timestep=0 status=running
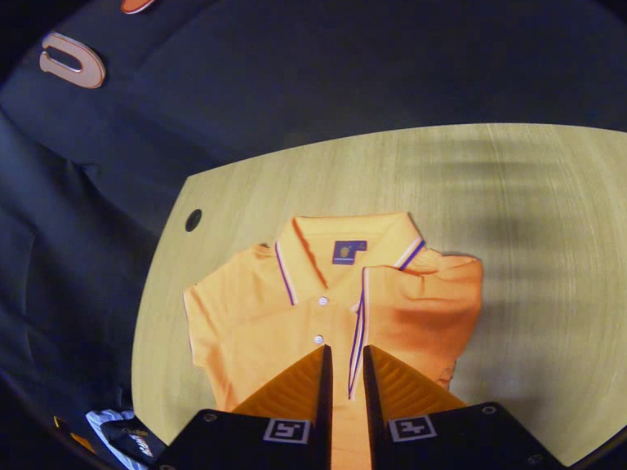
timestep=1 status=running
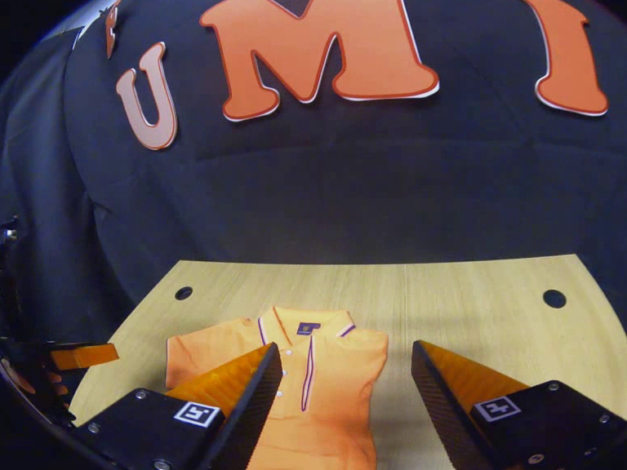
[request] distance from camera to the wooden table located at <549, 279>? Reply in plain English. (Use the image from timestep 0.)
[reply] 159 mm, roughly.
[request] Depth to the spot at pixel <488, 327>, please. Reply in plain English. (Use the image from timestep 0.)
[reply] 175 mm from the camera.
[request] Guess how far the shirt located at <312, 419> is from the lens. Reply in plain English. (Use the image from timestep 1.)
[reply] The depth is 260 mm.
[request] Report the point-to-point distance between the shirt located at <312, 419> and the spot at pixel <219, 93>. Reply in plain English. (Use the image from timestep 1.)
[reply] I'd say 583 mm.
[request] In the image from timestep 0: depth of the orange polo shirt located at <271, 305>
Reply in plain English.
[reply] The depth is 295 mm.
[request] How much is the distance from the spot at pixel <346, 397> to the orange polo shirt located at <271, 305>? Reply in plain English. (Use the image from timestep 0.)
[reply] Close to 146 mm.
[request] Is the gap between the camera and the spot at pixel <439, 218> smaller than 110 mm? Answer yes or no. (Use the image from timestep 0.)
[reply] No.
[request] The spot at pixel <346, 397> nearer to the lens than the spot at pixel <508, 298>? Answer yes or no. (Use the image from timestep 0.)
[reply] No.
